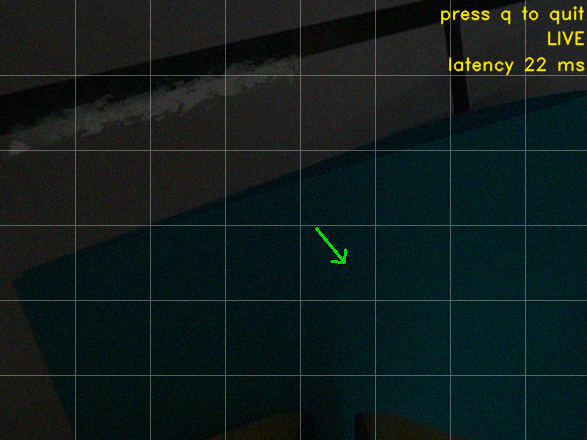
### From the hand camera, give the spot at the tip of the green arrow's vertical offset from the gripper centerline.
Up 2.7 cm.

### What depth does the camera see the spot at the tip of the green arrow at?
Around 8.9 cm.

